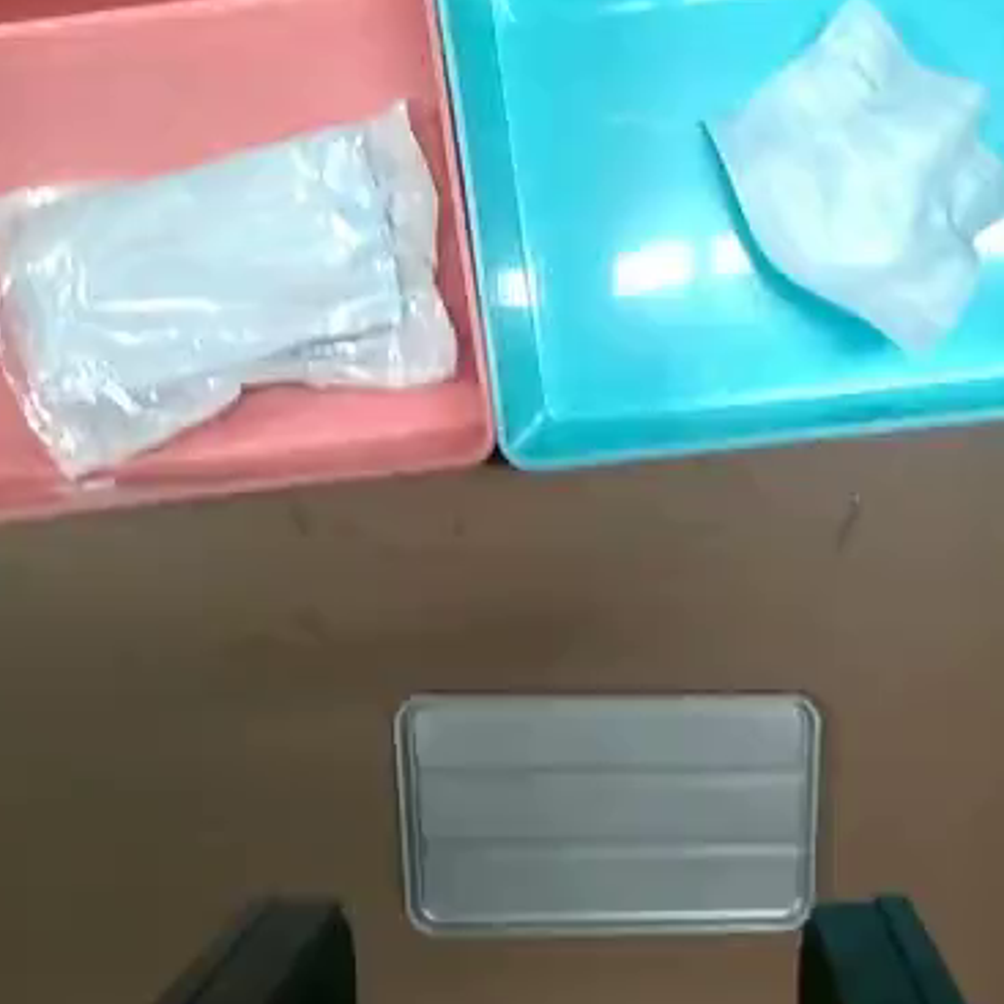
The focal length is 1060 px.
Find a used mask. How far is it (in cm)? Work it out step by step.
Position in the image: (860, 168)
Edge pixels: (760, 87), (978, 257)
Size in pixels = sqrt((978 - 760)**2 + (257 - 87)**2) = 276 px
Actual size ~ 13.4 cm
Depth = focal length * actual size / size in pixels = 1060 * 13.4 / 276 = 51.5 cm
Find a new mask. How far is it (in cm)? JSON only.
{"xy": [217, 277], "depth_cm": 52.0}
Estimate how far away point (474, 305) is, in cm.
45.6
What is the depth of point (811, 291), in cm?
50.6
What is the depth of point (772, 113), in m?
0.506
